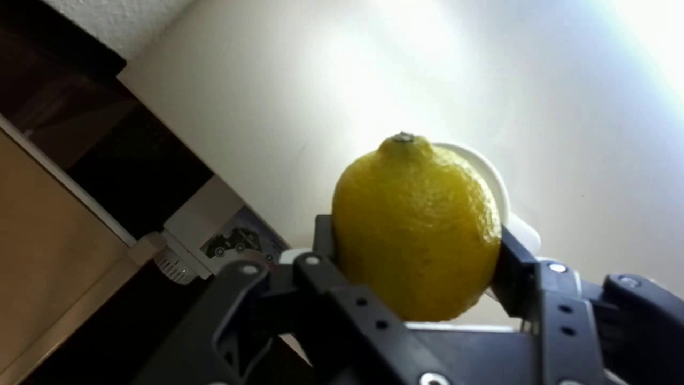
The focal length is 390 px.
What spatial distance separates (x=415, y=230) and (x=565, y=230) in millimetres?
265

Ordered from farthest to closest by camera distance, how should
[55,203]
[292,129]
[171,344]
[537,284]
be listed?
1. [55,203]
2. [292,129]
3. [537,284]
4. [171,344]

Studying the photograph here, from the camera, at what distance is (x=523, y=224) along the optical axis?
32.8cm

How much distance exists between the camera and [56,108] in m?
0.68

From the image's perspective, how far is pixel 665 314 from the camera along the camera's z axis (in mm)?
103

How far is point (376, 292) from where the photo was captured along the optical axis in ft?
0.45

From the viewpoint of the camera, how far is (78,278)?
1.214 ft

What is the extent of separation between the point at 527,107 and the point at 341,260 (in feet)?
0.85

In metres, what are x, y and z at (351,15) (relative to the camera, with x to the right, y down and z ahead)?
(0.007, -0.142, 0.310)

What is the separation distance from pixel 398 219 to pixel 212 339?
0.07 metres

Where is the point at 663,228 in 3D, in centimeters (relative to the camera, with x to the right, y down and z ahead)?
(28.4, 3.0, 34.7)

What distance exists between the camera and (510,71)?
0.33 m

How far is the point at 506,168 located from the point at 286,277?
10.34 inches

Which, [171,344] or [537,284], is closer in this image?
[171,344]

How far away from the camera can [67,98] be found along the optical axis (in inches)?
26.97

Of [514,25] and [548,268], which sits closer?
[548,268]

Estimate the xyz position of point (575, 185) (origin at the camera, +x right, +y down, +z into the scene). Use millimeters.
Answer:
(199, -8, 335)

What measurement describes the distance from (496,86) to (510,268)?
22.6 centimetres

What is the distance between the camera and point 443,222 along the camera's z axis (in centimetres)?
13.3

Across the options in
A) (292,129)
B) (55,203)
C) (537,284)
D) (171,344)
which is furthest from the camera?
(55,203)

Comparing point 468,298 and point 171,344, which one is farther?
point 468,298

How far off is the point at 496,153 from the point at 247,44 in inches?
8.60

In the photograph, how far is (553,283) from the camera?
11.6 cm
